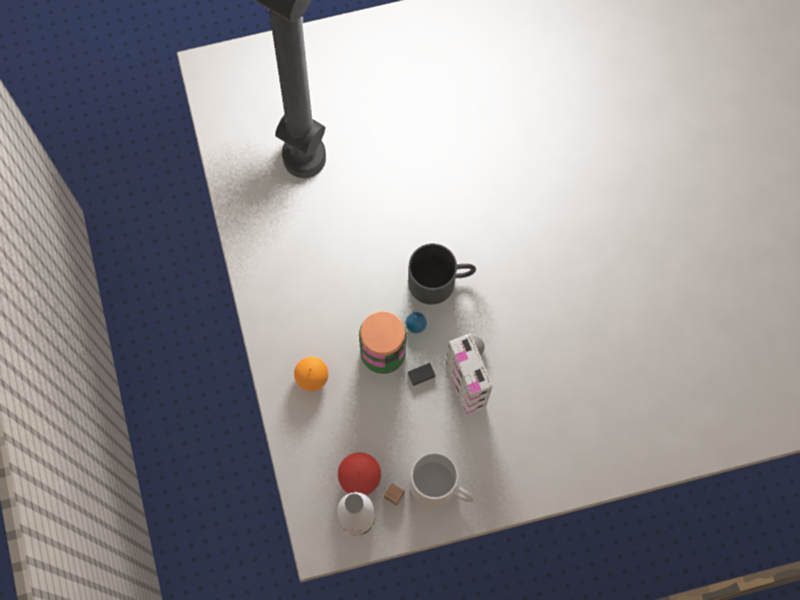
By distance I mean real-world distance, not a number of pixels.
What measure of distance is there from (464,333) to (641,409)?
0.34m

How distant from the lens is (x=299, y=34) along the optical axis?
2.08 meters

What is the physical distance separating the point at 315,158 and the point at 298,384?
0.43 m

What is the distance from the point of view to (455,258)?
2422 mm

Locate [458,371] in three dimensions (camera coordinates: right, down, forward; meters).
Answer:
(0.100, 0.122, 2.323)

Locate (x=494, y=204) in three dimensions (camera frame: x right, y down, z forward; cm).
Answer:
(17.7, -17.8, 255.2)

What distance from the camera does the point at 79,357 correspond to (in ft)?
8.88

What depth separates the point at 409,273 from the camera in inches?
95.03

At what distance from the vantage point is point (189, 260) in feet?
10.61

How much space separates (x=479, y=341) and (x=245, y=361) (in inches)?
34.86

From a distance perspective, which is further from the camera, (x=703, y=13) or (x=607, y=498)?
(x=703, y=13)

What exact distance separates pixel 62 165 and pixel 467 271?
1.28m

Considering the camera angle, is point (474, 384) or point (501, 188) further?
point (501, 188)

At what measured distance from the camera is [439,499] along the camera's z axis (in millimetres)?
2311

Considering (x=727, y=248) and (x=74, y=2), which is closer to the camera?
(x=727, y=248)

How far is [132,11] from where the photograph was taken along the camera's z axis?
3419mm

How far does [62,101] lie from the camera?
3.35m

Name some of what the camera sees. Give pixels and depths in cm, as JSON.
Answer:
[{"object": "jar", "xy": [382, 342], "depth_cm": 233.0}, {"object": "mug", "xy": [436, 480], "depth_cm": 240.1}]
